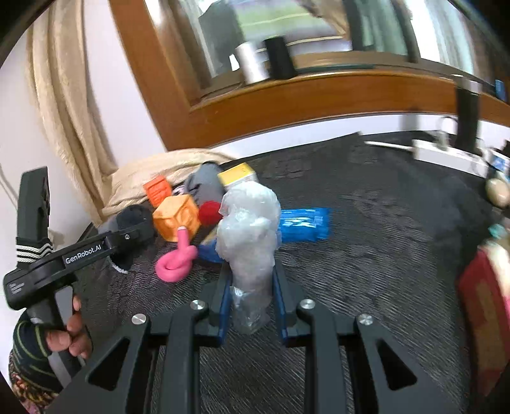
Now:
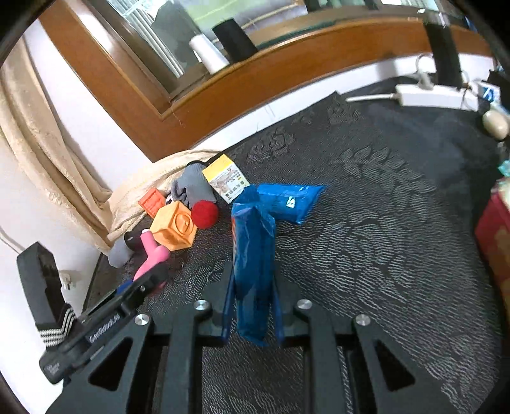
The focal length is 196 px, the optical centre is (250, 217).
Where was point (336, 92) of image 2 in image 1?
[358, 133]
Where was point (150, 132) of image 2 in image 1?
[174, 121]
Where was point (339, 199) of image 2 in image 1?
[344, 230]
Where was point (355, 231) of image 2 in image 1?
[353, 262]
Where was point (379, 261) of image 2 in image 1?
[370, 292]
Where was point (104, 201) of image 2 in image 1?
[108, 174]
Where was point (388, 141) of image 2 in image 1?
[397, 189]
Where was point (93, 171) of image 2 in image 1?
[106, 142]
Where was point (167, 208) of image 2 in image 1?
[175, 198]
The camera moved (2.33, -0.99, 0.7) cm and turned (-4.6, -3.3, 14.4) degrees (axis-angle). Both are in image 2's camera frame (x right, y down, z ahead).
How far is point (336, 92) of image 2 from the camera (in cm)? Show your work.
Match in image 1: (358, 133)
Lens distortion: too large to triangulate
Estimated depth: about 30.8 cm
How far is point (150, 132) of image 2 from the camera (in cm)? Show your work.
Match in image 1: (174, 121)
Lens distortion: too large to triangulate
Estimated depth: about 41.0 cm
